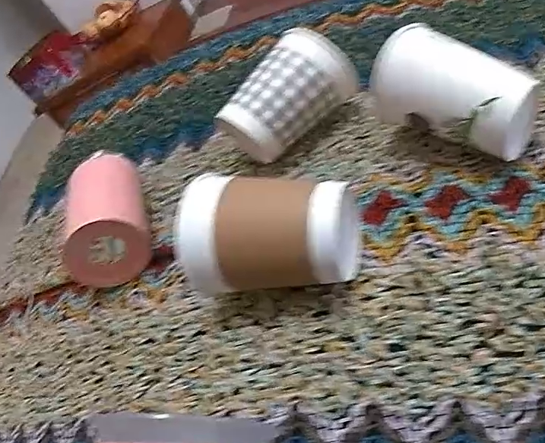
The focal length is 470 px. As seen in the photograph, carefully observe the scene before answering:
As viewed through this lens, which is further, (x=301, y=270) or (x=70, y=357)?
(x=70, y=357)

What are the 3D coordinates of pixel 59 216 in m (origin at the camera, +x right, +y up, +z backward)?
(-0.223, 0.016, -0.462)

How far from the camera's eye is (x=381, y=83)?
0.270 meters

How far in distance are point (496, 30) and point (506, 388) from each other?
1.024 ft

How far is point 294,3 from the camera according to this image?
4.214 feet

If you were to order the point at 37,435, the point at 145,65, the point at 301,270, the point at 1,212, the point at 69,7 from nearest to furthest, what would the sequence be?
1. the point at 301,270
2. the point at 37,435
3. the point at 145,65
4. the point at 69,7
5. the point at 1,212

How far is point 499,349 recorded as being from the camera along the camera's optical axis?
197mm

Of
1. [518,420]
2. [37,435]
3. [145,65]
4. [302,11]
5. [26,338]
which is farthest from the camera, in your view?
[145,65]

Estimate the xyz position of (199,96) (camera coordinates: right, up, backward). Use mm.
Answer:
(-74, 130, -468)

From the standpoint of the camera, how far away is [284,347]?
250mm

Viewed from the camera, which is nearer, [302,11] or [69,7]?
[302,11]

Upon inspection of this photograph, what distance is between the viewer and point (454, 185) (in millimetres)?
266

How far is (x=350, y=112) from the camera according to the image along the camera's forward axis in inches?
13.78

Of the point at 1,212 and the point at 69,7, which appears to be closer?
the point at 69,7

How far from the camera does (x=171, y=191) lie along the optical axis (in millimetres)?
383

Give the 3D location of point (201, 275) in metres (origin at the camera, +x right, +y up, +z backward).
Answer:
(-0.038, -0.028, -0.247)

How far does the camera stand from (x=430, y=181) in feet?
0.913

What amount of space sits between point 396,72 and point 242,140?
0.401 ft

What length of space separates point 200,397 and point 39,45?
1.529 m

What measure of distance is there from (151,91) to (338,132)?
295 mm

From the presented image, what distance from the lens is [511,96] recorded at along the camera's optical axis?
0.742 feet

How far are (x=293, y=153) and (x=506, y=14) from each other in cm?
24.0

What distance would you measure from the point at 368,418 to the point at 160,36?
4.513 ft
